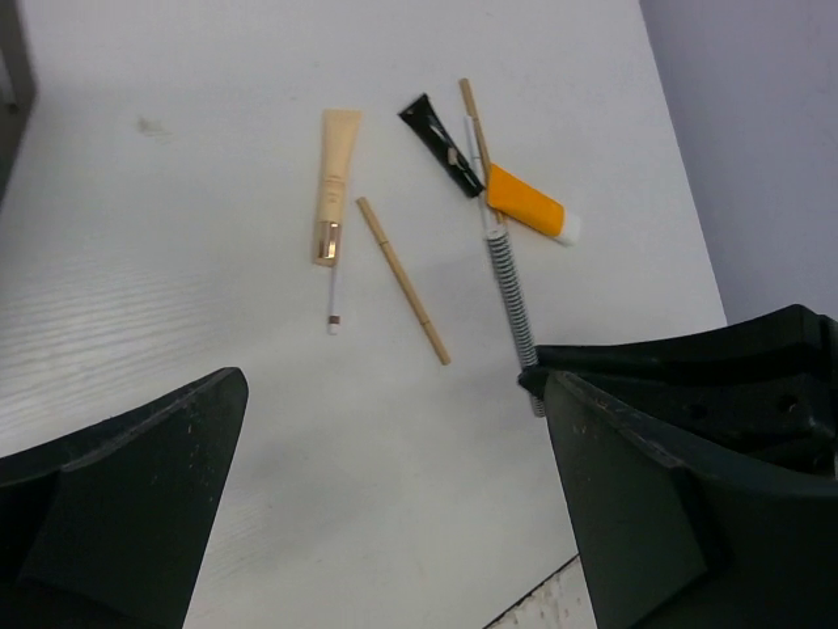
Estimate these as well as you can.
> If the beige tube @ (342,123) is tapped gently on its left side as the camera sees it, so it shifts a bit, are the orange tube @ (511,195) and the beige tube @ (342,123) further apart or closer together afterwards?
closer together
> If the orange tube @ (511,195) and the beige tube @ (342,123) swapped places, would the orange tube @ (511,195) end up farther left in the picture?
yes
